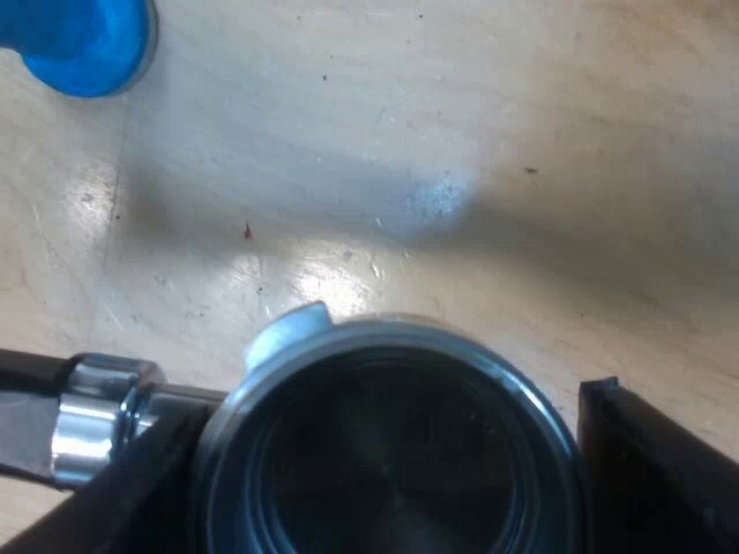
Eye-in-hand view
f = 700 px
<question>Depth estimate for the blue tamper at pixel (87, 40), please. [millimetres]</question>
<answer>About 231 millimetres.</answer>
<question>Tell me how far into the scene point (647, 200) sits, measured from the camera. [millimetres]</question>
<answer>It's roughly 225 millimetres from the lens.</answer>
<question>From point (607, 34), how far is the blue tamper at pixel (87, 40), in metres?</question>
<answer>Just about 0.166 metres.</answer>
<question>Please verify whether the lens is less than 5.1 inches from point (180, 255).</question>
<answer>nope</answer>
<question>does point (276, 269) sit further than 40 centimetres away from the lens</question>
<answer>nope</answer>
